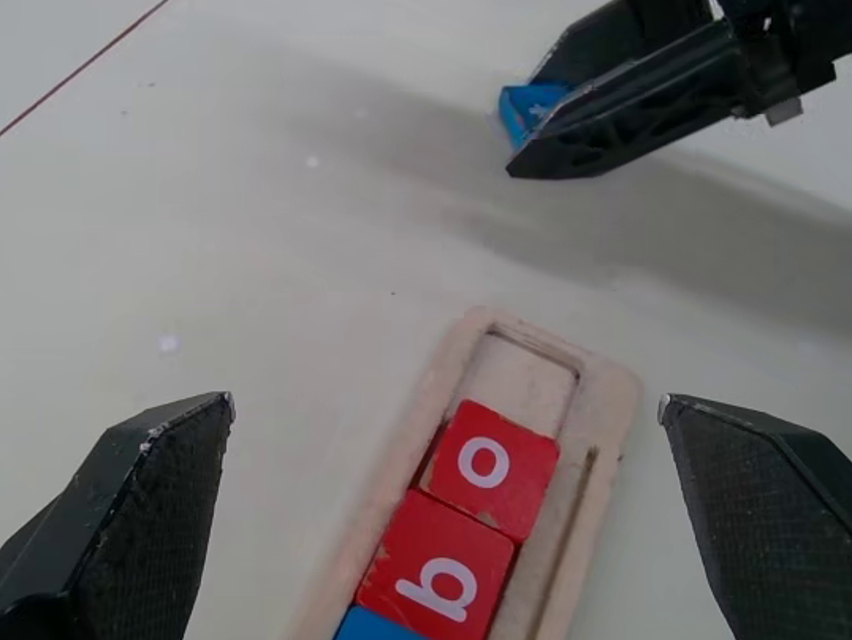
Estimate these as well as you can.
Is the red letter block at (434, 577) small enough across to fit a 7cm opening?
yes
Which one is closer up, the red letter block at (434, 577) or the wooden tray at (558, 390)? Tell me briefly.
The red letter block is the nearer one.
